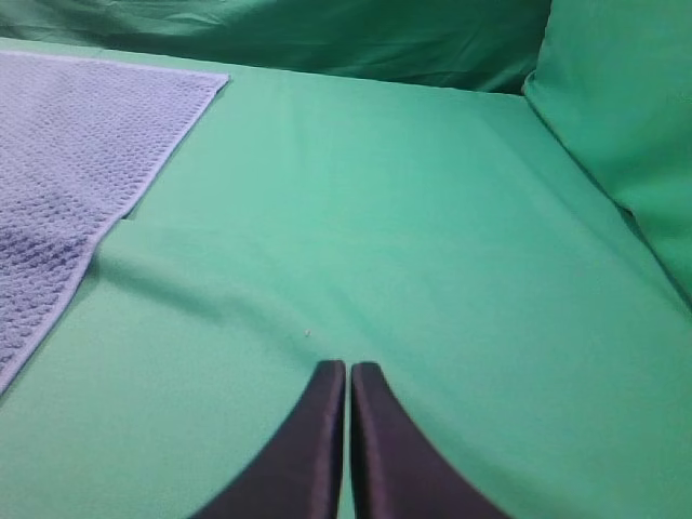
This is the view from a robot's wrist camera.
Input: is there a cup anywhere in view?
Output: No, there's no cup in view.
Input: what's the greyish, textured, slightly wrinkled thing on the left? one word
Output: Cloth
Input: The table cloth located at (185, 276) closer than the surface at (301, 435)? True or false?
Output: False
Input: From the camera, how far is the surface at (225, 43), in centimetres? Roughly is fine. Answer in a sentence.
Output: The surface at (225, 43) has a depth from the camera of 69 cm.
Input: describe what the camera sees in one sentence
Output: A surface covered in smooth green fabric with a greyish textured cloth lying at the left, more green material at the back and right, and two dark gripper fingers at the bottom.
